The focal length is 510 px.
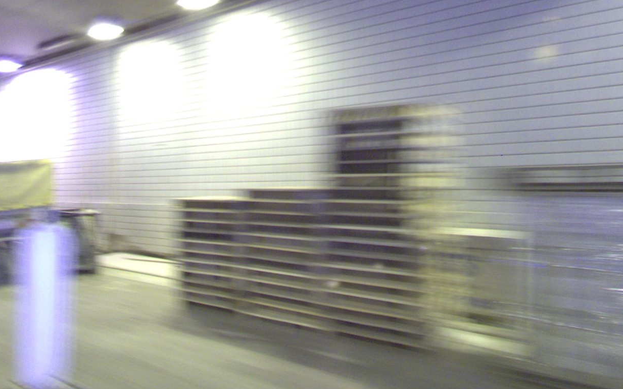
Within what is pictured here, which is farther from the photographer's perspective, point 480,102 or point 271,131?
point 271,131

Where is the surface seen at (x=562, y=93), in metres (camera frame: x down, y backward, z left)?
(-1.03, -5.57, -2.62)

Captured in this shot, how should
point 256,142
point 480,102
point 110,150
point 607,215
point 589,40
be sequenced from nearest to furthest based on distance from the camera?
point 607,215
point 589,40
point 480,102
point 256,142
point 110,150

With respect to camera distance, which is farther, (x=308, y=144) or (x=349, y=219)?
(x=308, y=144)

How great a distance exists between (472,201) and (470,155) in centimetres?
52

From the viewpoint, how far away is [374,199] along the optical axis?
448cm

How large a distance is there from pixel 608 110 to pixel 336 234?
9.73 feet

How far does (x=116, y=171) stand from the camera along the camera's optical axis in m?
10.0

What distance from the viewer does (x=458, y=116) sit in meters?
6.09

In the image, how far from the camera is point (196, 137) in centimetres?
870

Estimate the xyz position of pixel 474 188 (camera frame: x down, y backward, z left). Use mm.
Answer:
(-78, -6086, -1869)

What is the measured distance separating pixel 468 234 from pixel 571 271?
123 centimetres

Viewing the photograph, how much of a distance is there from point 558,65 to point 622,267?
2751 mm

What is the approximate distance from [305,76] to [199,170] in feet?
8.50

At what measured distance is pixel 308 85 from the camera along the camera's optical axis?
24.2ft

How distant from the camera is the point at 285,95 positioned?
7.64 m

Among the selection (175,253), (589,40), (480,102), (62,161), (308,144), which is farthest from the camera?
(62,161)

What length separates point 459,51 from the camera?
6158 mm

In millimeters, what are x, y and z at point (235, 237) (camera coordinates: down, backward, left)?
(434, -5325, 811)

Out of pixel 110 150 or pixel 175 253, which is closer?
pixel 175 253

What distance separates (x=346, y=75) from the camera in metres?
7.03

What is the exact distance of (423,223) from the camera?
15.9 ft

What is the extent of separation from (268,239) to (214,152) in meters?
3.36
